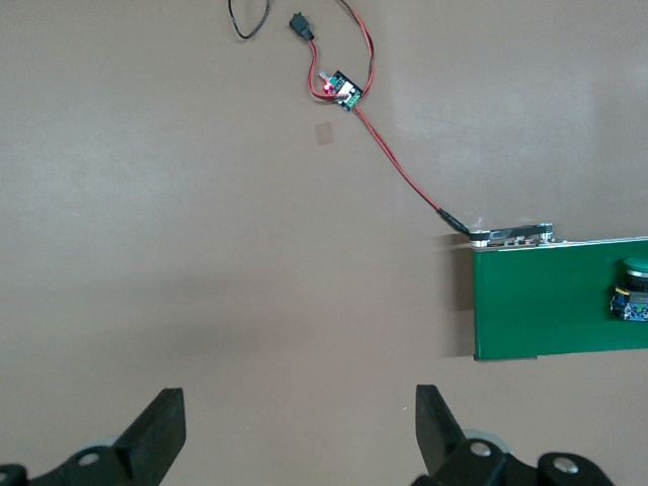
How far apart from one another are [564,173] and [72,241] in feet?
2.40

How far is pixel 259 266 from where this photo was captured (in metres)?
0.59

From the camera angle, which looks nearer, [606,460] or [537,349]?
[537,349]

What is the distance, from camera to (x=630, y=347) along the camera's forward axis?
51.8 cm

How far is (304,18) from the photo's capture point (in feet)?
1.75

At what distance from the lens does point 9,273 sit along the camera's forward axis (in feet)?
1.94

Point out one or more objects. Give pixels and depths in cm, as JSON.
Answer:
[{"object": "green-capped button", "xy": [633, 294], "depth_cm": 50.6}]

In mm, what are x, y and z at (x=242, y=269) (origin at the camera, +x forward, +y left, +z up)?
(588, 127, -34)

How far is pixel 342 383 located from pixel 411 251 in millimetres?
229

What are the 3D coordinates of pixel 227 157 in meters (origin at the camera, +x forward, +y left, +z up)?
(0.568, 0.145, 0.130)

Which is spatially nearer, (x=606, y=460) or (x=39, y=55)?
(x=39, y=55)

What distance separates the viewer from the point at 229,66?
0.55 meters

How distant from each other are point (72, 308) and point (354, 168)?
1.575ft

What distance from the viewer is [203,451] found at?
62.5 centimetres

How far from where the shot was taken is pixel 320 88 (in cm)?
55.2

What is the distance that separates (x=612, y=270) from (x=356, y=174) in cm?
36.2

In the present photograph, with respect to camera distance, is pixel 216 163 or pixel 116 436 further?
pixel 116 436

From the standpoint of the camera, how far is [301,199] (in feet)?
1.88
